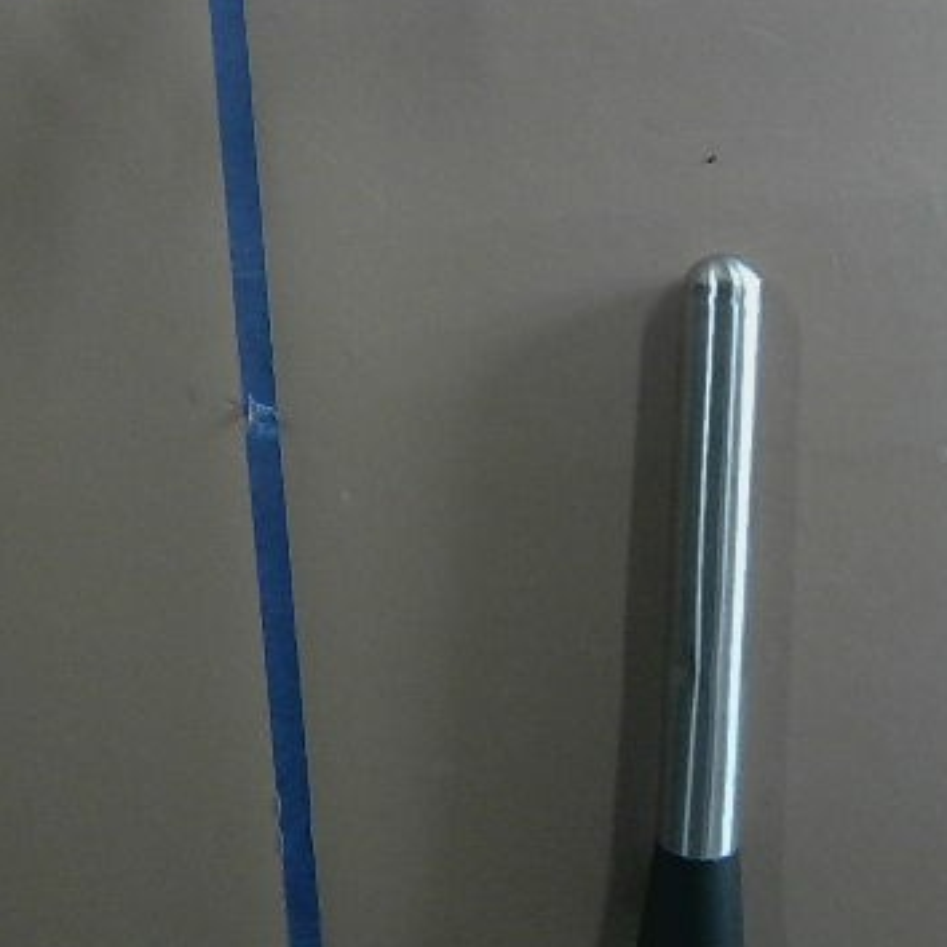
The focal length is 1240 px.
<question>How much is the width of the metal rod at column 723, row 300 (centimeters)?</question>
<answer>Roughly 2.1 cm.</answer>
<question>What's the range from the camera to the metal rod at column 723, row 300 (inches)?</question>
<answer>14.4 in from the camera.</answer>
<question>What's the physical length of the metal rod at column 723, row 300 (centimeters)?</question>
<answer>Roughly 17.8 cm at its longest.</answer>
